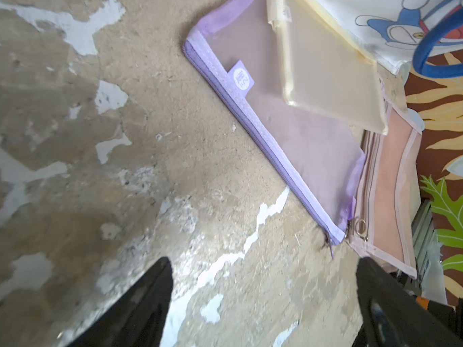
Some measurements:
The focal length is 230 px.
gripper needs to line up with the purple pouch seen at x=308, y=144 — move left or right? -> right
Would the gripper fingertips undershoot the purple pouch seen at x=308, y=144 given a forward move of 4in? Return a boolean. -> true
